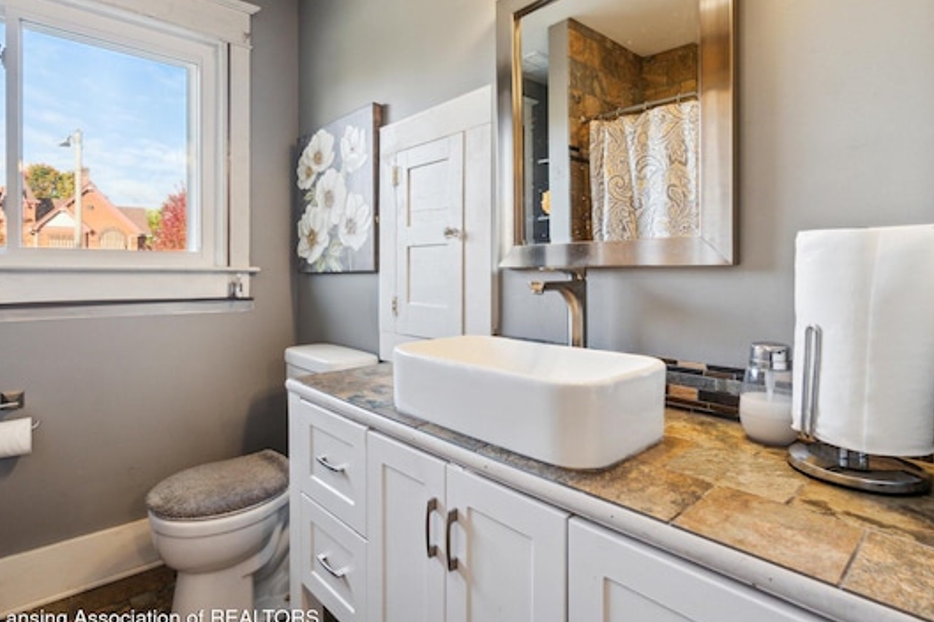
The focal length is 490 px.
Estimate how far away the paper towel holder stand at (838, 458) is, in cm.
67.3
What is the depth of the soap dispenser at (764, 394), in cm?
81.7
